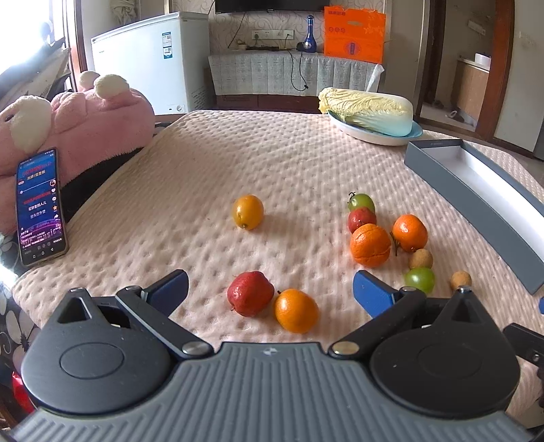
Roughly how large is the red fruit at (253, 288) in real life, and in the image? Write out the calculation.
True size ≈ 3.3 cm
Endpoints: (233, 307), (266, 278)
Apparent size = √((266 - 233)² + (307 - 278)²) = 44 px
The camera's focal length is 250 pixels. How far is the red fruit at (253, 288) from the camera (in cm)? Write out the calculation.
Distance = focal length · true size / apparent size = 250 · 3.3 / 44 = 18.8 cm
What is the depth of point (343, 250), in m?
0.242
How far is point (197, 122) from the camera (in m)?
0.509
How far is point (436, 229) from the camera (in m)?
0.261
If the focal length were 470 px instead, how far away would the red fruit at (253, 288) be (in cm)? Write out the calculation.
Distance = focal length · true size / apparent size = 470 · 3.3 / 44 = 35.2 cm
